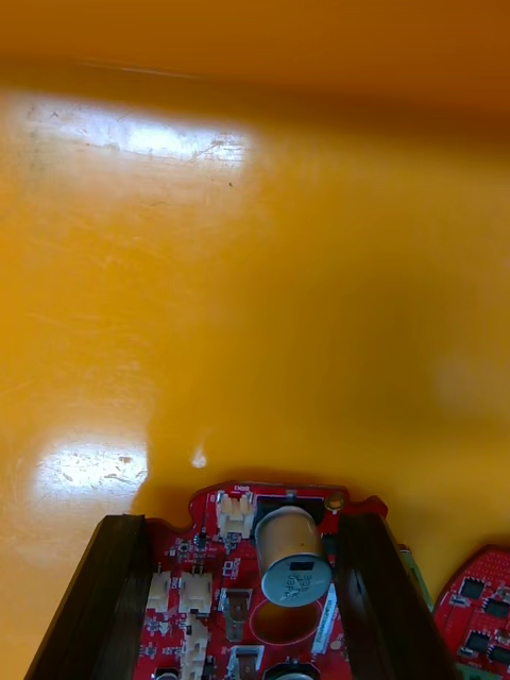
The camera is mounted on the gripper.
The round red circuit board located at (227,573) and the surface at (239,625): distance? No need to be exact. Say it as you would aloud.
Two centimetres.

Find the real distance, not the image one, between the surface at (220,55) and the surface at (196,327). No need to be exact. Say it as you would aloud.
Six centimetres.

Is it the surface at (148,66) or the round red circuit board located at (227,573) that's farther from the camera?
The round red circuit board located at (227,573).

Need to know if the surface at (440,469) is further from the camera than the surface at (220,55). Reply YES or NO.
YES.

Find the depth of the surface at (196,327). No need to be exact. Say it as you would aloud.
Ten centimetres.

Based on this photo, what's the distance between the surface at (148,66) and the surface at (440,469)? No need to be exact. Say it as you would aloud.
Twelve centimetres.

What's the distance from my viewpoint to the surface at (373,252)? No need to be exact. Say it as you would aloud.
Nine centimetres.

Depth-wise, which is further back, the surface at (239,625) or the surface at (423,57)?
The surface at (239,625).

